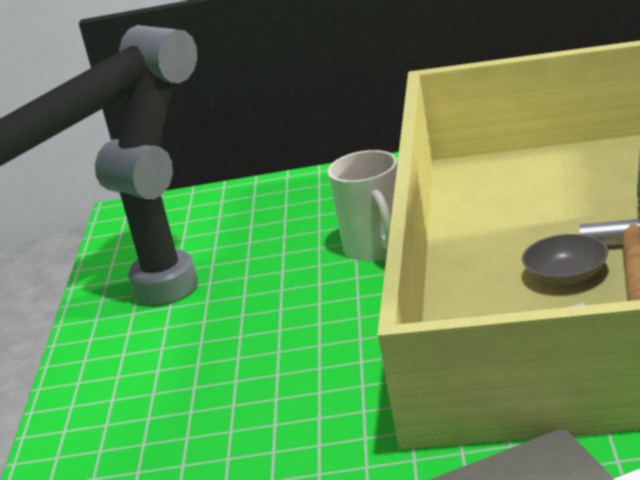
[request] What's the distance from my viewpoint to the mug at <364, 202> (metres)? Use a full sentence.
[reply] The distance between the lens and the mug at <364, 202> is 1.45 m.
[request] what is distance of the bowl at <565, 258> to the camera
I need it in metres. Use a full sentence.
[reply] Judging by eye, the bowl at <565, 258> is 1.40 m from the camera.
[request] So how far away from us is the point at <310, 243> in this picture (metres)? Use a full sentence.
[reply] Relative to the camera, the point at <310, 243> sits at a depth of 1.55 m.
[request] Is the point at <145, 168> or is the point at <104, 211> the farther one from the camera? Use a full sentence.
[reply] Of the point at <145, 168> and the point at <104, 211>, the more distant from the viewpoint is the point at <104, 211>.
